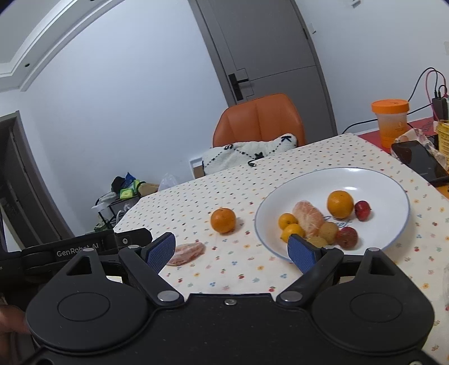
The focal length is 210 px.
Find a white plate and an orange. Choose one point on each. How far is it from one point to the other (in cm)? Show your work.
White plate: at (387, 198), depth ~ 22.3 cm
Orange: at (223, 217), depth ~ 32.4 cm
Offset in the image plane ~ 22.2 cm
Depth offset = 32.4 - 22.3 = 10.1 cm
Total distance = sqrt(offset in the image plane**2 + depth offset**2) = sqrt(22.2**2 + 10.1**2) = 24.4 cm
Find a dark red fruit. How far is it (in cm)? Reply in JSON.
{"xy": [346, 237], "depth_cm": 19.8}
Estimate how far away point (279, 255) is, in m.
0.20
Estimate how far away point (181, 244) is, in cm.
31.3
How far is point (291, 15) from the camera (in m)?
1.30
